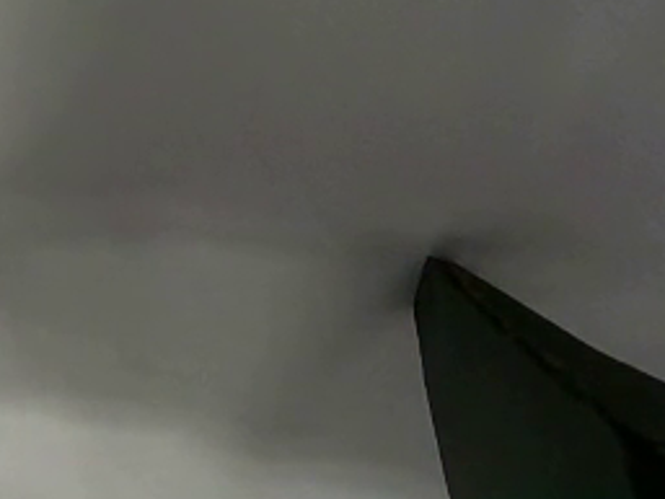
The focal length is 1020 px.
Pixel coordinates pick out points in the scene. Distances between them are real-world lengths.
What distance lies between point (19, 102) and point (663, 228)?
0.09 metres

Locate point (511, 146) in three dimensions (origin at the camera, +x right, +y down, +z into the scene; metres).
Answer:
(0.022, -0.013, 0.132)

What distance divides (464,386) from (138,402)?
0.225ft

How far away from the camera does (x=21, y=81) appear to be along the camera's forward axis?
0.14 meters

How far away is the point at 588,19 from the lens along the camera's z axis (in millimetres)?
120

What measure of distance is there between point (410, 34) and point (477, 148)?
18mm

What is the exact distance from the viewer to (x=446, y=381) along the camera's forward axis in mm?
141

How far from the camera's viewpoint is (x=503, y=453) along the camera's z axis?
117 millimetres

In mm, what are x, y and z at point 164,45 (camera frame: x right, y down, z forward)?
(-22, -27, 129)

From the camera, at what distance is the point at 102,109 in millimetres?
137

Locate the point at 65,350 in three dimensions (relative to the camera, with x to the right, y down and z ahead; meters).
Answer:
(-0.046, 0.017, 0.172)

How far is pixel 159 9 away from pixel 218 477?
9.6 centimetres

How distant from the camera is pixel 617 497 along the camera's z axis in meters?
0.09

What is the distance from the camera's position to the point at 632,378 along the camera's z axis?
4.16 inches

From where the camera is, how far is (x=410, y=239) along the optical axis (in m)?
0.14

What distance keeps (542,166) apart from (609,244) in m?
0.02

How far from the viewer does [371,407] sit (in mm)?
170
